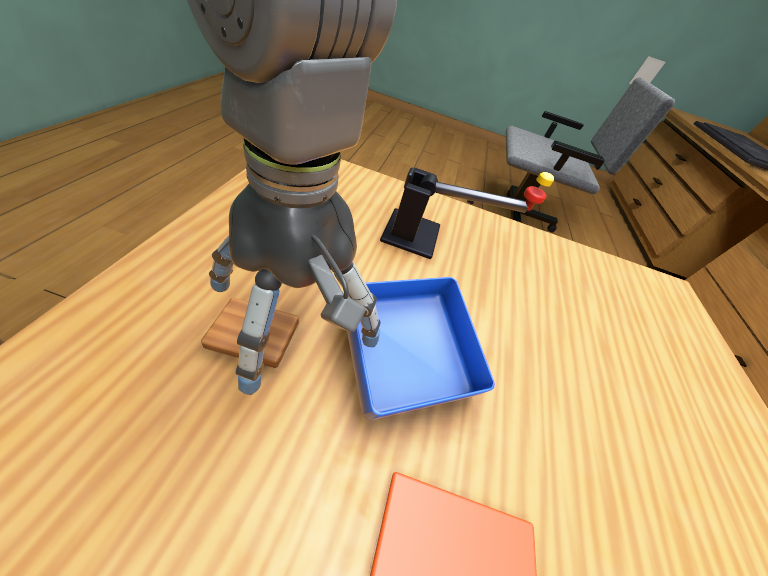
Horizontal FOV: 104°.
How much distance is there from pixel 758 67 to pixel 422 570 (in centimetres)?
416.5

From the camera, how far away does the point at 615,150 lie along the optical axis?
1690 millimetres

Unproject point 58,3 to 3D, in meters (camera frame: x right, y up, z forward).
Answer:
(-1.779, 1.555, 1.643)

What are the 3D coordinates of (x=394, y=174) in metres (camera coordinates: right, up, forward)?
(0.081, 0.876, 2.321)

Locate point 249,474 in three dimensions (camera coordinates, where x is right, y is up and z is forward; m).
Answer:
(-0.126, -0.175, 0.283)

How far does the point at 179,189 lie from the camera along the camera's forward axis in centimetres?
167.7

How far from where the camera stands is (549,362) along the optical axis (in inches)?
17.66

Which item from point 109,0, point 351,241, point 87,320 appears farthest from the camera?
point 109,0

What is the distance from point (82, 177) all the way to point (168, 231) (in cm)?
175.2

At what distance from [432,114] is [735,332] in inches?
116.60

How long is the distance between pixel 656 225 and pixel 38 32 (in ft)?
13.153

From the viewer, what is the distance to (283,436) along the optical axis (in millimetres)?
309

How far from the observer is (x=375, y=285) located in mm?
372

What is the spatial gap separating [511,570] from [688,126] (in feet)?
9.969

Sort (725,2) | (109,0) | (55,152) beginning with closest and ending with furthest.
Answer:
(55,152) → (109,0) → (725,2)

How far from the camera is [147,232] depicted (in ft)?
4.695

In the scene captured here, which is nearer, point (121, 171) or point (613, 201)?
point (121, 171)

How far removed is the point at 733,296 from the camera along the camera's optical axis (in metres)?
1.558

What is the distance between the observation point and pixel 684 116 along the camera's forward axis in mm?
2384

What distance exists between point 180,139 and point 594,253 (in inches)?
95.67

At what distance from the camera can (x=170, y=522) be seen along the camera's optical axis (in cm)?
25.0

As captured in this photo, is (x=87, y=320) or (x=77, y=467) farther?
(x=87, y=320)

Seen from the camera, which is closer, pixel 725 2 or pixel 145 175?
pixel 145 175
